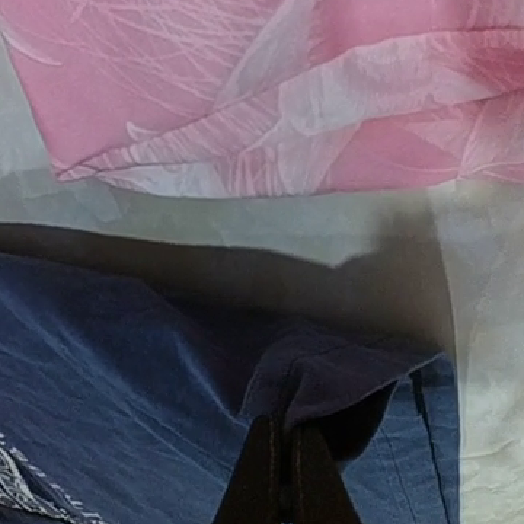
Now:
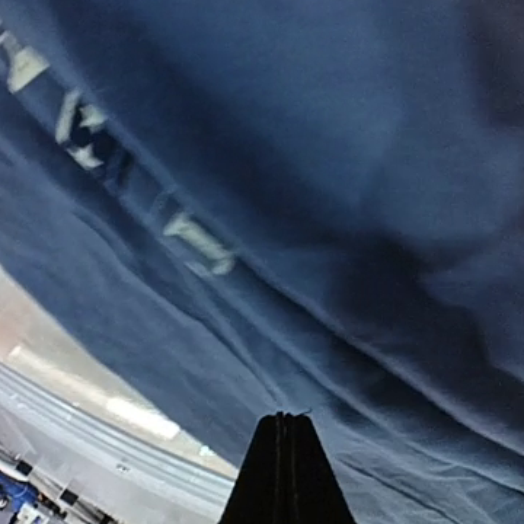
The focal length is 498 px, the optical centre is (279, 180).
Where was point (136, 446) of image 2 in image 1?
out of view
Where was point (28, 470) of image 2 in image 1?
out of view
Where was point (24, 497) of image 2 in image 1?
out of view
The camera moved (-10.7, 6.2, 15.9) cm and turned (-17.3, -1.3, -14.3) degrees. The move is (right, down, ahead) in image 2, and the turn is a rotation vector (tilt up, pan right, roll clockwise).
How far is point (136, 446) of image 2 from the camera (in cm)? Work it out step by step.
Match in image 1: out of view, so can't triangulate
Depth ≈ 31.0 cm
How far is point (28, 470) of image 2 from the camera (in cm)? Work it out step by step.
Match in image 1: out of view, so can't triangulate
Depth ≈ 73.8 cm
